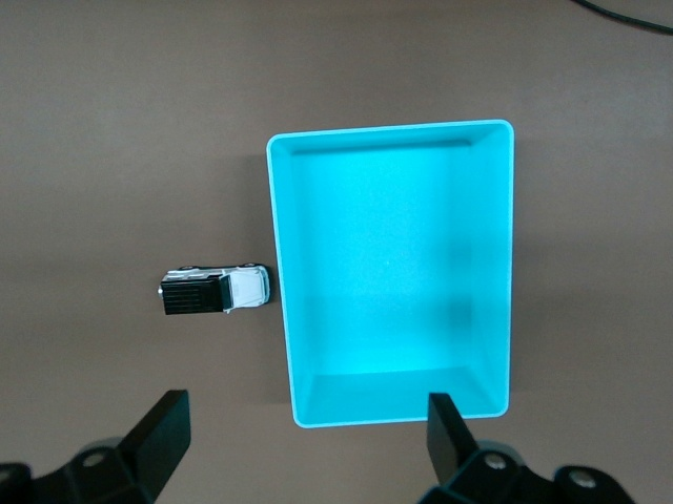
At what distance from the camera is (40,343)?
47.6cm

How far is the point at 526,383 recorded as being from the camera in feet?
1.579

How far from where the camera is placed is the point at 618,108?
0.421 m

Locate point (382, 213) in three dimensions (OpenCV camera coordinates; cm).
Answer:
(4.7, -4.4, 44.6)

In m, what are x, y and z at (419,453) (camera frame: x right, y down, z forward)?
(0.099, 0.247, 0.499)

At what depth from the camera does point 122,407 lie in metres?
0.490

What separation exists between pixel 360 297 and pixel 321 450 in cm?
20.2

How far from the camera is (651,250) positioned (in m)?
0.448

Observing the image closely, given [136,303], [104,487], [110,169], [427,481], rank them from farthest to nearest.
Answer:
[427,481] → [136,303] → [110,169] → [104,487]

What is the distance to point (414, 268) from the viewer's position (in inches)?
18.01

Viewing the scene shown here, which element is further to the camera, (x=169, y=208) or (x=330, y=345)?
(x=330, y=345)

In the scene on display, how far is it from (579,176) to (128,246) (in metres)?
0.500

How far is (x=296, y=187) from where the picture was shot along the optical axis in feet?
1.435

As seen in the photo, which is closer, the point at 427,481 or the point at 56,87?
the point at 56,87

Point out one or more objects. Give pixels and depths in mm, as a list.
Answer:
- jeep (217,292): 408 mm
- bin (394,273): 459 mm

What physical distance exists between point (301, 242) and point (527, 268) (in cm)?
25.5

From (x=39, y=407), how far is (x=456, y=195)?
0.555 meters

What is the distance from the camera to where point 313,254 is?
1.485ft
